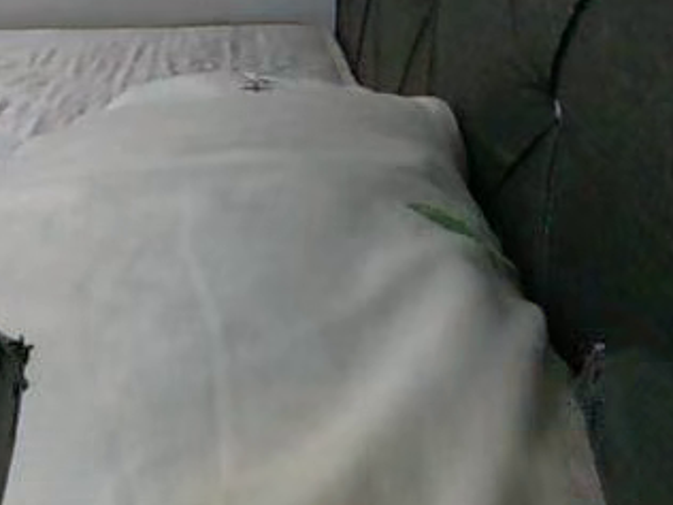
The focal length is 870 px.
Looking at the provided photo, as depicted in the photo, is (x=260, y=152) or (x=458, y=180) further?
(x=458, y=180)

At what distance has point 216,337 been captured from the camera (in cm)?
26.0

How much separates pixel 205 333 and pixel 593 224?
0.204 meters

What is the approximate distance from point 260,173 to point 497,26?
0.746 feet

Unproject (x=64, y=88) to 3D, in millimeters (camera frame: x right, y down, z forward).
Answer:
(-342, -206, 1077)

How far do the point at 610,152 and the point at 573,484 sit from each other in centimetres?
20.2

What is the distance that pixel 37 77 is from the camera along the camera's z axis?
112.5 cm

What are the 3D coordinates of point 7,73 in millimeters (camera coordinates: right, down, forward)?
(-438, -238, 1133)

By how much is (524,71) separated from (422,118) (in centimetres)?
7.7

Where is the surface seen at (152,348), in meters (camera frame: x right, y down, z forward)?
(-0.055, 0.029, 0.254)

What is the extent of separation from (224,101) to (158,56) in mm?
764

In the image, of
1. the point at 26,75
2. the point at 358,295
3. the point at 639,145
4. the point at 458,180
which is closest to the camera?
the point at 358,295

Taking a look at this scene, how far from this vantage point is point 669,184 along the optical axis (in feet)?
1.078

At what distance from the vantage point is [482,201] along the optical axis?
22.02 inches

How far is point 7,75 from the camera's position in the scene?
113.3 centimetres

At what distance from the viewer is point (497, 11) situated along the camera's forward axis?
535mm

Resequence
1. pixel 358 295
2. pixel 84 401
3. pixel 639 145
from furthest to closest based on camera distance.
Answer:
pixel 639 145, pixel 358 295, pixel 84 401

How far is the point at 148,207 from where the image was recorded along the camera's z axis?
34.7 centimetres

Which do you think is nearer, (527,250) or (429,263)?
(429,263)

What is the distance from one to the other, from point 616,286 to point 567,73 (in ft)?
0.367

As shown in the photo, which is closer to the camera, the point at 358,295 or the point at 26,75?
the point at 358,295

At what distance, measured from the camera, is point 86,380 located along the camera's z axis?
0.242 metres

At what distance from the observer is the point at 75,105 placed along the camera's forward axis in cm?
101.4
